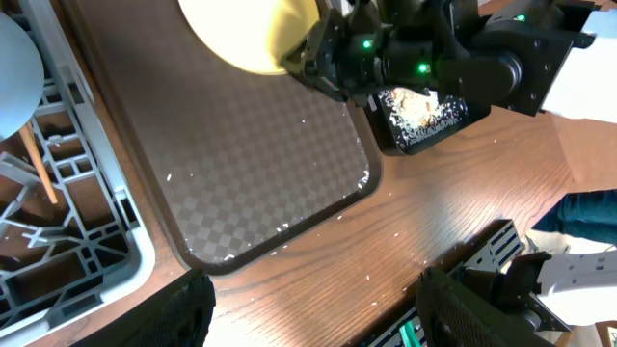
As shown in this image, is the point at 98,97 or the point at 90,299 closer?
the point at 90,299

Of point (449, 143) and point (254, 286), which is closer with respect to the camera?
point (254, 286)

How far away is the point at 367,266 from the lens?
43.5 cm

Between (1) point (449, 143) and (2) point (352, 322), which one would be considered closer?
(2) point (352, 322)

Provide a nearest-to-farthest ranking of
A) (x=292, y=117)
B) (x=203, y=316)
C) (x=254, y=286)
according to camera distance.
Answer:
(x=203, y=316) < (x=254, y=286) < (x=292, y=117)

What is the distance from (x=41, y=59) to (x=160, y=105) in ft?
0.329

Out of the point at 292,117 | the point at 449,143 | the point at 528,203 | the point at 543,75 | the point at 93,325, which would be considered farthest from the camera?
the point at 528,203

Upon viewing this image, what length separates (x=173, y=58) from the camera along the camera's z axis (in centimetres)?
34.3

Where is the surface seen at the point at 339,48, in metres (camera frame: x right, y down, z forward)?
(0.029, -0.125, 0.313)

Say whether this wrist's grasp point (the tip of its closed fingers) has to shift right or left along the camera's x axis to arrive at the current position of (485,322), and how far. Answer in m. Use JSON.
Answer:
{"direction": "right", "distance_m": 0.035}

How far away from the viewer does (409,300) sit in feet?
1.526

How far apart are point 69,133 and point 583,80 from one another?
40.2 centimetres

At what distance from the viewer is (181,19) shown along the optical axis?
0.355 metres

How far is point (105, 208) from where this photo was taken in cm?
28.5

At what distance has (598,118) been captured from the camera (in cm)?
20.6

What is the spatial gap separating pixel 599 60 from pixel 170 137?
1.162ft

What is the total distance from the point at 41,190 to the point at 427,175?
49.7 centimetres

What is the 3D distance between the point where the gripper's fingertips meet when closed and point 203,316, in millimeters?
34

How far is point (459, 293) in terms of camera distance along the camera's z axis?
2.91 inches

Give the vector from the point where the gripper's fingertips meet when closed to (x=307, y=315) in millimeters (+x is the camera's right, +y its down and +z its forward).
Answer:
(-4, 139, 285)

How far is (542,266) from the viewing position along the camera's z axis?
0.377 metres

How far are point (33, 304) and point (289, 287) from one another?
0.776 ft

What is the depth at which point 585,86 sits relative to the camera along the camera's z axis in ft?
0.652

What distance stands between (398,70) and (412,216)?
0.279 metres

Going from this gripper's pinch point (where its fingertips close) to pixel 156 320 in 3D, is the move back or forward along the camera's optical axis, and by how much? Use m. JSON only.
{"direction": "back", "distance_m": 0.027}

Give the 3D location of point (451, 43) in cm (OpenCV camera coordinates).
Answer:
(10.4, -9.6, 23.0)

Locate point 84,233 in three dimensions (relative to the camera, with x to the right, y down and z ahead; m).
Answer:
(-0.198, 0.052, 0.271)
